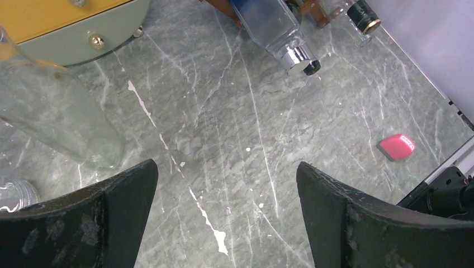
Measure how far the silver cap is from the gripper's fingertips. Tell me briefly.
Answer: Something like 0.211 meters.
